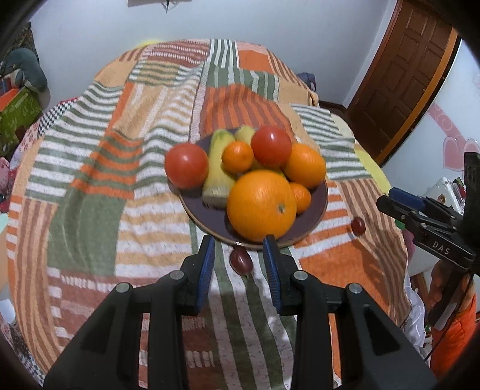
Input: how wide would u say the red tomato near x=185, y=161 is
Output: Around 1.8 in across.
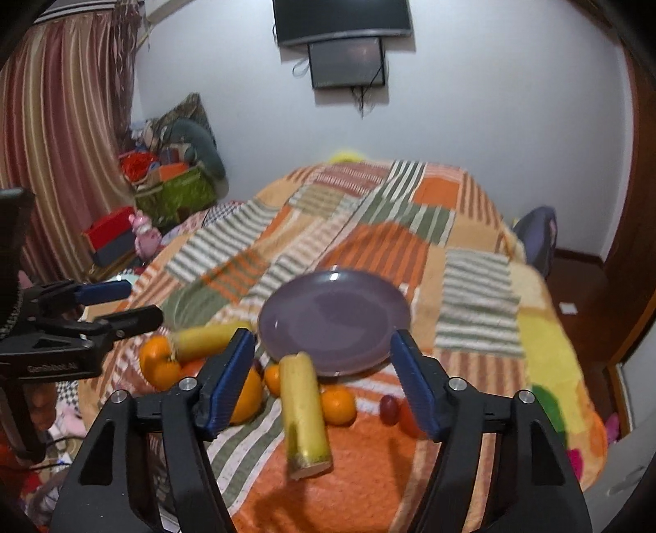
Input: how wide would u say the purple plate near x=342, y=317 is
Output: Around 7.4 in across.
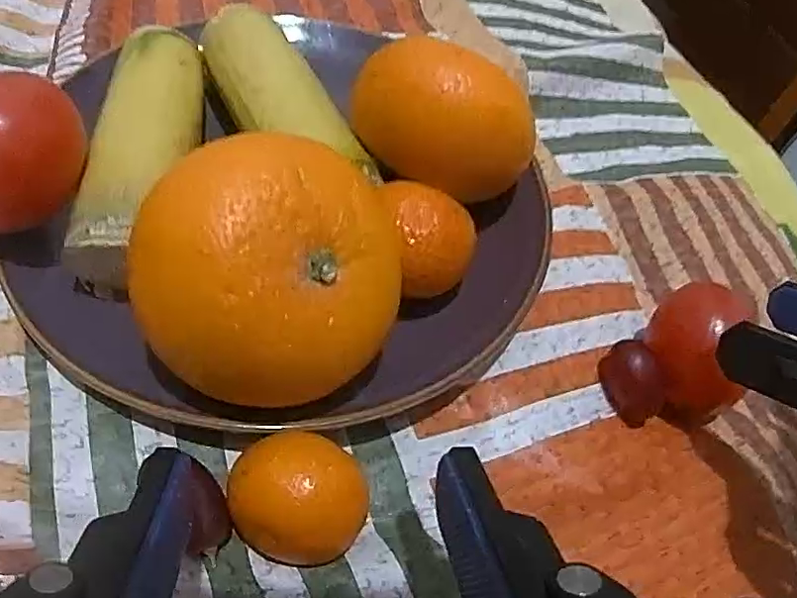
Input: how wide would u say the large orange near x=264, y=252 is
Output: Around 2.4 in across.
